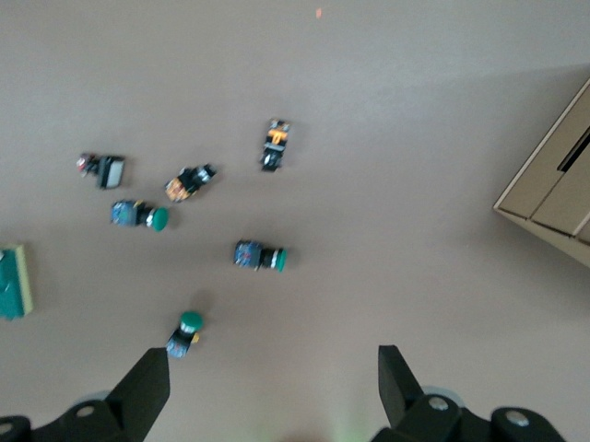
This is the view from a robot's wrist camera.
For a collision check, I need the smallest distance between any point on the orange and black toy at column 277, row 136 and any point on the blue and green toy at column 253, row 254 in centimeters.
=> 11.3 cm
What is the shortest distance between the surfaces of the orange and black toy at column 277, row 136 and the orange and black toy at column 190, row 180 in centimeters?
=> 7.0 cm
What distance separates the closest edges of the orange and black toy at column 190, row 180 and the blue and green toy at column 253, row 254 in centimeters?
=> 10.1 cm
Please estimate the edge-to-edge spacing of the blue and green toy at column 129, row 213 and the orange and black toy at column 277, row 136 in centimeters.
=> 16.3 cm
